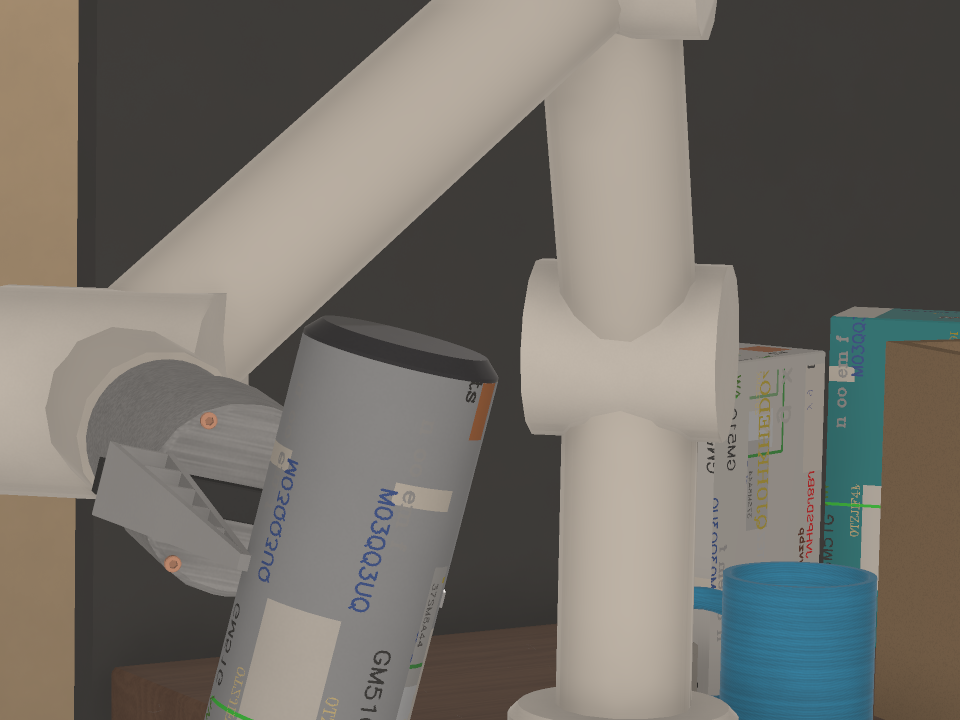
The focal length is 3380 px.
(1) How much distance separates the camera from the mug at pixel x=795, y=640?
Solution: Roughly 1.40 m
(2) How far is the mug at pixel x=795, y=640 from the spot at x=187, y=248?
Solution: Roughly 0.38 m
(3) Does the spot at x=187, y=248 appear closer to the camera than the spot at x=923, y=622 in this picture?
Solution: Yep
(4) is the spot at x=777, y=553 further away than 0.7 m from cam
Solution: Yep
(5) Guess how far the spot at x=634, y=168 is from the lens.
Solution: Roughly 1.28 m
(6) How far back from the lens is the spot at x=482, y=238?
Solution: Roughly 1.69 m
